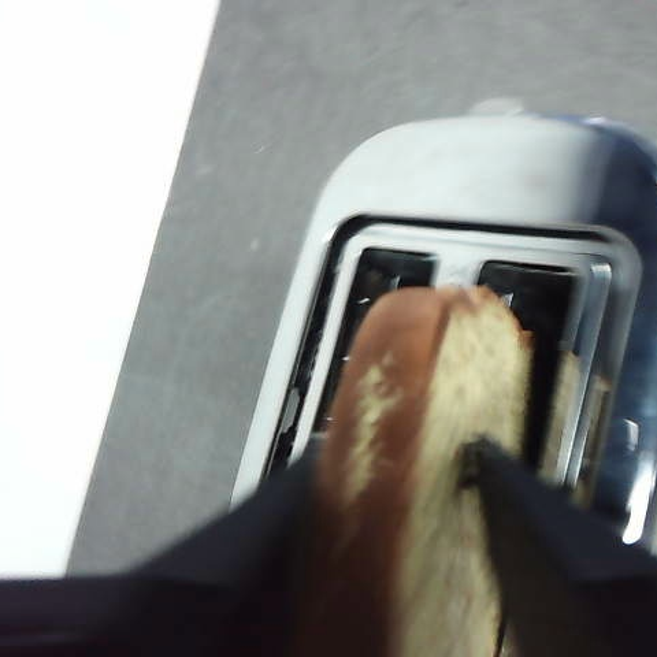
Range to the bread?
Options: 8.9 centimeters | 2.2 centimeters | 1.1 centimeters | 4.4 centimeters
=> 8.9 centimeters
How far apart are the fingertips and the toaster?
Options: 5.3 centimeters | 11.5 centimeters
=> 11.5 centimeters
